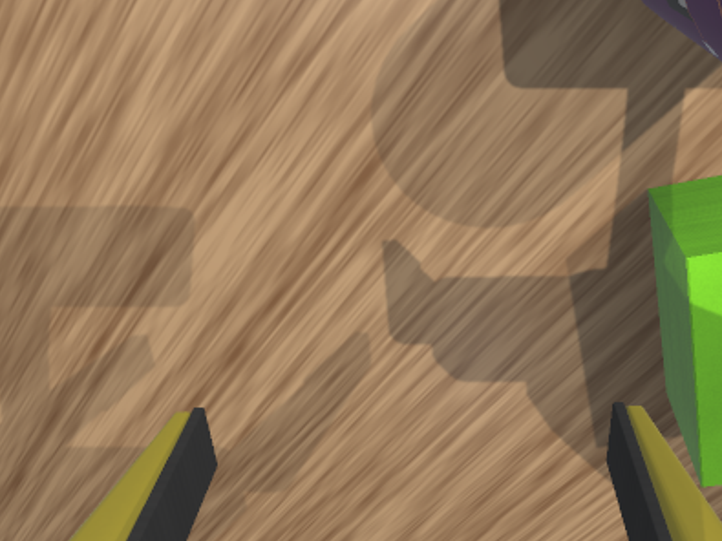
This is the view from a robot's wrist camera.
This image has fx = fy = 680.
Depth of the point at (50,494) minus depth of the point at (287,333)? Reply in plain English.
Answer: Behind the point at (287,333), at a greater camera distance, sits the point at (50,494), by 6.3 cm.
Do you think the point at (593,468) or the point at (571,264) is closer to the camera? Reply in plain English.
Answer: Of the two, the point at (593,468) and the point at (571,264), the one nearest the camera is the point at (571,264).
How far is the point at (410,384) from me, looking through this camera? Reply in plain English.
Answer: The camera depth at the point at (410,384) is 26.3 cm.
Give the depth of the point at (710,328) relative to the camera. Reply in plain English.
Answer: The point at (710,328) is at a depth of 17.8 cm.
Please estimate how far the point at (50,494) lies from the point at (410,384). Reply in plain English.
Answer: Taking depth into account, the point at (50,494) and the point at (410,384) are 17.5 cm apart.
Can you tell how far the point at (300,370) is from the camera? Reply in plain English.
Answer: The distance from the camera to the point at (300,370) is 26.7 cm.
